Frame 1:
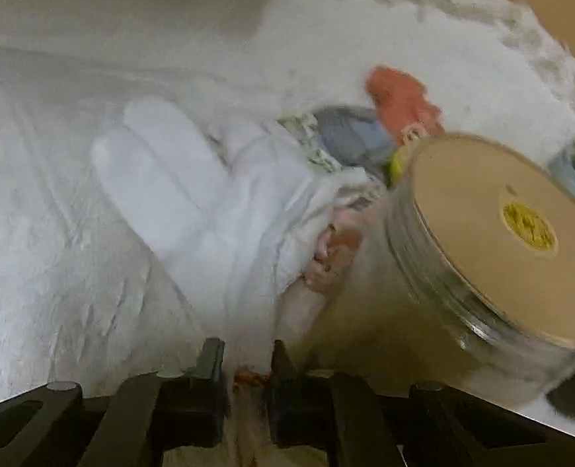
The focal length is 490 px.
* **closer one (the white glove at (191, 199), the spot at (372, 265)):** the spot at (372, 265)
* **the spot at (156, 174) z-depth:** 0.183 m
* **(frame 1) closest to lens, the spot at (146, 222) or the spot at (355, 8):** the spot at (146, 222)
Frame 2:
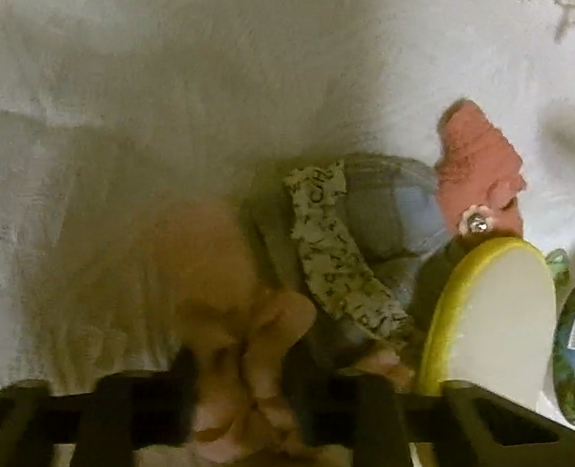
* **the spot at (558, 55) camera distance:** 0.173 m
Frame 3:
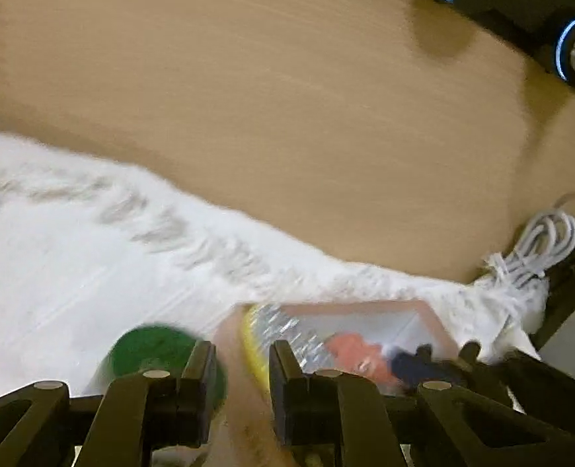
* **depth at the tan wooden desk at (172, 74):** 0.321 m
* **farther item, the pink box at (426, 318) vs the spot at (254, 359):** the pink box at (426, 318)
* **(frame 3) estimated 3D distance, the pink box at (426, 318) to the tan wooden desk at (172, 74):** 0.299 m
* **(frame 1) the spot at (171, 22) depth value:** 0.249 m
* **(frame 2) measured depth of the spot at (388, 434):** 0.078 m
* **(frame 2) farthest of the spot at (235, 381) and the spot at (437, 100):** the spot at (437, 100)
